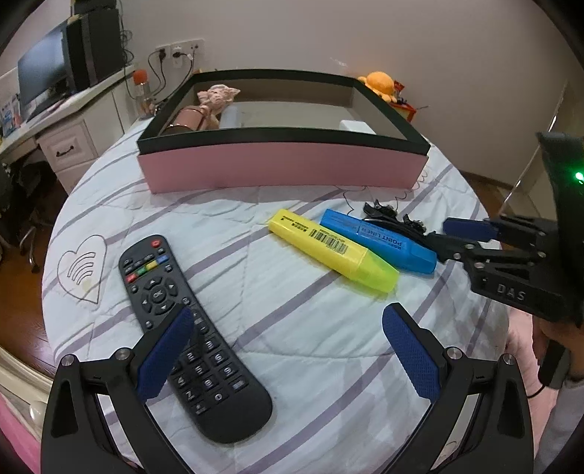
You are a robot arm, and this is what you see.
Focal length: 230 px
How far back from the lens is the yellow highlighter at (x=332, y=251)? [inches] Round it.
6 in.
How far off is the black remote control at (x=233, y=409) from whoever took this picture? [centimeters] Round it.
I'd say 9 cm.
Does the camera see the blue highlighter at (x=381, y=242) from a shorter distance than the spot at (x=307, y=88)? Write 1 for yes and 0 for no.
1
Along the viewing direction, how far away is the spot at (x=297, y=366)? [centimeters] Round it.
I'd estimate 12 cm.
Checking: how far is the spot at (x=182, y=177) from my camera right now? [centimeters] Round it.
The camera is 18 cm from the spot at (x=182, y=177).
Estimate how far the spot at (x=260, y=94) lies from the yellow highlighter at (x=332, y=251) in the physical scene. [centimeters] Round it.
Roughly 31 cm.
